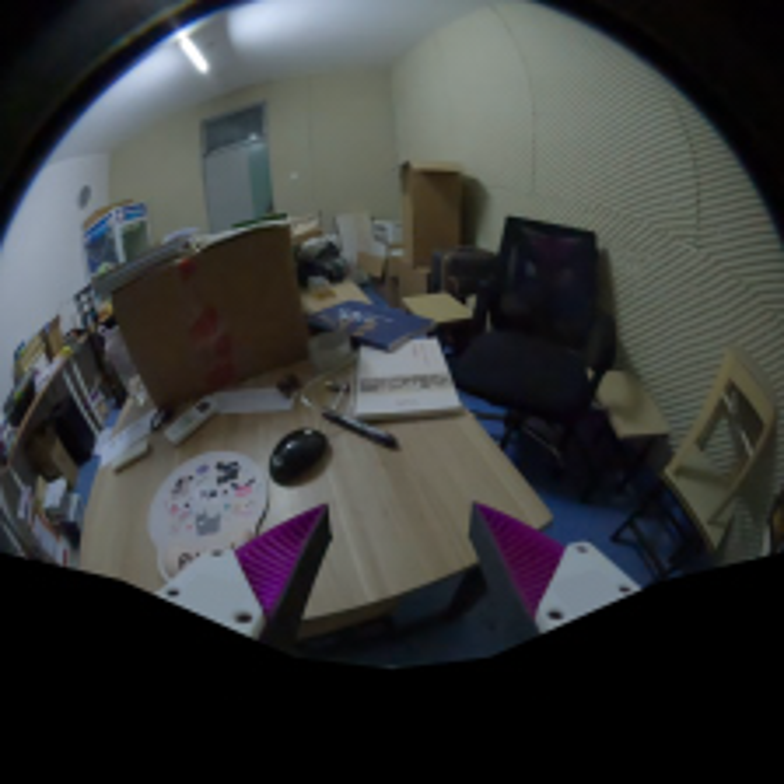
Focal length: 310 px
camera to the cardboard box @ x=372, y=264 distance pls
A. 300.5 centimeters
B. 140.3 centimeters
A. 300.5 centimeters
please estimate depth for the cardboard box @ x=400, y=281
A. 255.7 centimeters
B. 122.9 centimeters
A. 255.7 centimeters
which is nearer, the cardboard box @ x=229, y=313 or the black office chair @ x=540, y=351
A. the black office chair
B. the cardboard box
B. the cardboard box
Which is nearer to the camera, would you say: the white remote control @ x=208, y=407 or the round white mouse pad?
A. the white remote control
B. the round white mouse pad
B. the round white mouse pad
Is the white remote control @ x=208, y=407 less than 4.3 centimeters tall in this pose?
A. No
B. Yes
B. Yes
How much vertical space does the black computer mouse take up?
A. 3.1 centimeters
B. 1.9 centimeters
A. 3.1 centimeters
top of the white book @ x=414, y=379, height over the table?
1.6 centimeters
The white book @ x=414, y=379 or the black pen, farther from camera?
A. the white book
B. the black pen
A. the white book
